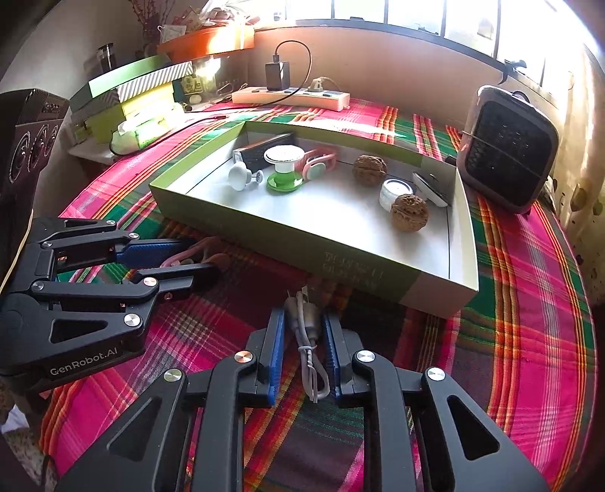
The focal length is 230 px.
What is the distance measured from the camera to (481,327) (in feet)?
0.383

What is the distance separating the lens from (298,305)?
120 millimetres

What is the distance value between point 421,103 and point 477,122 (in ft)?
1.152

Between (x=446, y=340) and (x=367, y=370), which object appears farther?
(x=446, y=340)

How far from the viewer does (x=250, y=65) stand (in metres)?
0.512

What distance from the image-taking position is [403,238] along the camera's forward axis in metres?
0.165

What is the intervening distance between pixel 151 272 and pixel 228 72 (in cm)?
64.8

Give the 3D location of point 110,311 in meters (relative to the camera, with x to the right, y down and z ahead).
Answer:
(-0.085, 0.026, 0.075)

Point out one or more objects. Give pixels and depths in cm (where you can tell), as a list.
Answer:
- pink earpiece [316, 159]: 20.2 cm
- coiled white cable [308, 341]
- pink strap [192, 253]: 14.2 cm

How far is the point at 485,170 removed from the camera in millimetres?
189

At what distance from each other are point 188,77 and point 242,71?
161 mm

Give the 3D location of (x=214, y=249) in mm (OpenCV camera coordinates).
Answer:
(-60, -3, 153)

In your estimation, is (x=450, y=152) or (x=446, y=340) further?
(x=450, y=152)

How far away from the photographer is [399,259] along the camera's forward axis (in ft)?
0.502

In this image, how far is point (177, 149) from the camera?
28.3 cm

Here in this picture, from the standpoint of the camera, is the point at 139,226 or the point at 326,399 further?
the point at 139,226

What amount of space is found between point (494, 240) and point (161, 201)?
0.302 metres

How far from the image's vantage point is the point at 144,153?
0.959ft
